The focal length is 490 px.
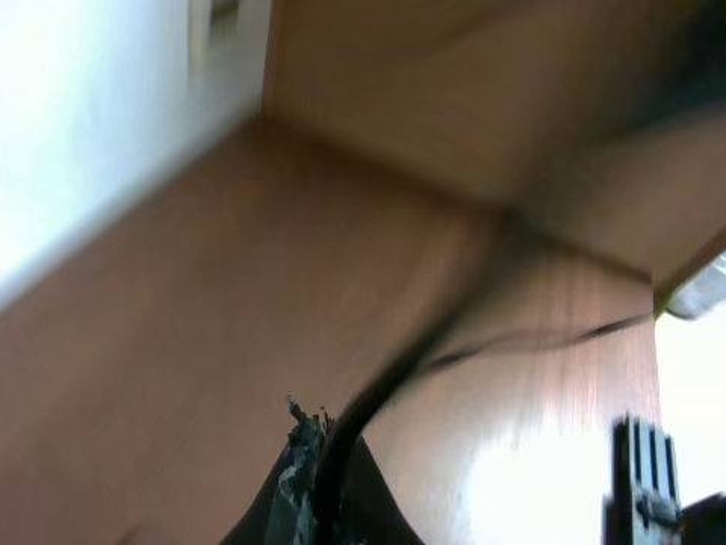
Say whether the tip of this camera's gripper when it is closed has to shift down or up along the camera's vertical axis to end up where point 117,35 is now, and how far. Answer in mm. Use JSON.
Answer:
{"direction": "up", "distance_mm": 304}

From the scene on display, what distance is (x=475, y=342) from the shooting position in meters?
0.682

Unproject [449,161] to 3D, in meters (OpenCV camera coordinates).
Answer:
(0.160, -0.206, 0.921)

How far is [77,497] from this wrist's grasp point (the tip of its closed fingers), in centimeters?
45.6

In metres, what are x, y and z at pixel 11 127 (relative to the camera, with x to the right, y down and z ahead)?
(-0.350, -0.144, 0.467)

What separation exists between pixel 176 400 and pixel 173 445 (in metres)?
0.050

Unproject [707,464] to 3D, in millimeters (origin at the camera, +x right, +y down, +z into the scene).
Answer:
(1198, 667, 1760)

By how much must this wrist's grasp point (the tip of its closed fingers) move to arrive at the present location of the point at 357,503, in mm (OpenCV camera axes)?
(5, -3, -30)

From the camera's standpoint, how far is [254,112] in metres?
0.930

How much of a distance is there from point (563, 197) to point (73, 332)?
2.594 feet

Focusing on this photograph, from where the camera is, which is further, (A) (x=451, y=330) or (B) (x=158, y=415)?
(A) (x=451, y=330)

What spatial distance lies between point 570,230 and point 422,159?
0.302m

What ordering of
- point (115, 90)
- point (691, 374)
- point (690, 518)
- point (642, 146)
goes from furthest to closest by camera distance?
point (691, 374) → point (642, 146) → point (115, 90) → point (690, 518)

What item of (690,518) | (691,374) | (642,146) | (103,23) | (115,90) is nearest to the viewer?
(690,518)

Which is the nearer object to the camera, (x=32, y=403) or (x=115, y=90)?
(x=32, y=403)

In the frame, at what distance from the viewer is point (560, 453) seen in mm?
599

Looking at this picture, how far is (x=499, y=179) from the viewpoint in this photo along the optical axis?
90.8cm

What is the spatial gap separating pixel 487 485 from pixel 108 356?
1.454 ft

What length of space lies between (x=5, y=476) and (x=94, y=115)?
1.302 ft

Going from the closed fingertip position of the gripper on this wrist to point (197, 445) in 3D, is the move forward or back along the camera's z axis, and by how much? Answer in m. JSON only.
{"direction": "forward", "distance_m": 0.396}

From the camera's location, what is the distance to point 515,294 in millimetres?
768

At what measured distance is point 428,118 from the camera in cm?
88.3

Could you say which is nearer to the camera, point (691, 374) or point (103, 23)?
point (103, 23)

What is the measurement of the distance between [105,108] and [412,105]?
51.1cm

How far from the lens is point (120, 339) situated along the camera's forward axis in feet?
1.789

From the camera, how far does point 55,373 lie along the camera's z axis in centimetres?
50.0

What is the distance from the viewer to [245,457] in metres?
0.496
